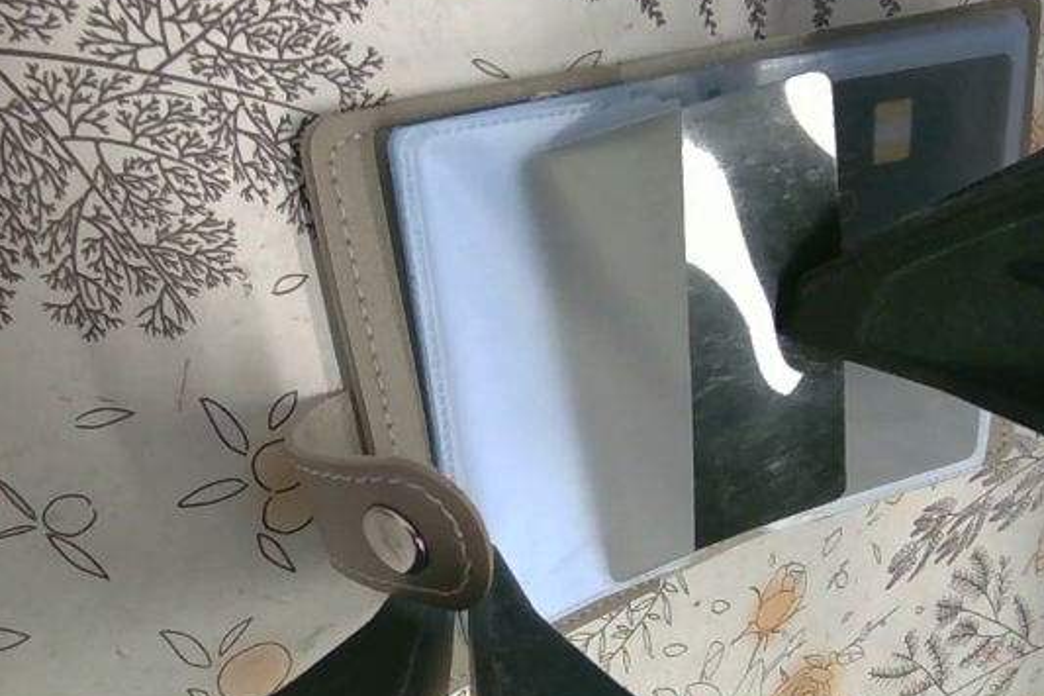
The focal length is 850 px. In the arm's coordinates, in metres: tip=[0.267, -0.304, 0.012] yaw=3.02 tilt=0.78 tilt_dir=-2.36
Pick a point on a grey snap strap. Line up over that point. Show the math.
Grey snap strap: pixel (394, 530)
Going straight down, the gripper lands at: (445, 544)
Offset right in the picture ≈ -0.021 m
Offset up in the picture ≈ 0.015 m
Picture right, in the arm's axes = (cos(yaw), sin(yaw)) = (cos(3.02), sin(3.02)) = (-0.993, 0.121)
Picture up, in the arm's axes = (-sin(yaw), cos(yaw)) = (-0.121, -0.993)
Move = offset right · picture right + offset up · picture up = -0.021 · (-0.993, 0.121) + 0.015 · (-0.121, -0.993) = (0.019, -0.017) m
Goal = tip + move = (0.267, -0.304) + (0.019, -0.017) = (0.286, -0.321) m
Length of the move = √(0.019² + (-0.017)²) = 0.025 m
Lined up before moving (within 0.02 m)? 0.025 ≥ 0.02, so no
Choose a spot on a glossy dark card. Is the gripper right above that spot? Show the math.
Glossy dark card: pixel (757, 393)
Going straight down, the gripper lands at: (445, 544)
Offset right in the picture ≈ 0.060 m
Offset up in the picture ≈ 0.025 m
Picture right, in the arm's axes = (cos(yaw), sin(yaw)) = (cos(3.02), sin(3.02)) = (-0.993, 0.121)
Picture up, in the arm's axes = (-sin(yaw), cos(yaw)) = (-0.121, -0.993)
Move = offset right · picture right + offset up · picture up = 0.060 · (-0.993, 0.121) + 0.025 · (-0.121, -0.993) = (-0.063, -0.018) m
Goal = tip + move = (0.267, -0.304) + (-0.063, -0.018) = (0.204, -0.322) m
Length of the move = √((-0.063)² + (-0.018)²) = 0.066 m
Lined up (within 0.02 m)? 0.066 ≥ 0.02, so no
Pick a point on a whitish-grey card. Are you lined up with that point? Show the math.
Whitish-grey card: pixel (619, 344)
Going straight down, the gripper lands at: (445, 544)
Offset right in the picture ≈ 0.029 m
Offset up in the picture ≈ 0.037 m
Picture right, in the arm's axes = (cos(yaw), sin(yaw)) = (cos(3.02), sin(3.02)) = (-0.993, 0.121)
Picture up, in the arm's axes = (-sin(yaw), cos(yaw)) = (-0.121, -0.993)
Move = offset right · picture right + offset up · picture up = 0.029 · (-0.993, 0.121) + 0.037 · (-0.121, -0.993) = (-0.033, -0.033) m
Goal = tip + move = (0.267, -0.304) + (-0.033, -0.033) = (0.234, -0.337) m
Length of the move = √((-0.033)² + (-0.033)²) = 0.047 m
Lined up (within 0.02 m)? 0.047 ≥ 0.02, so no
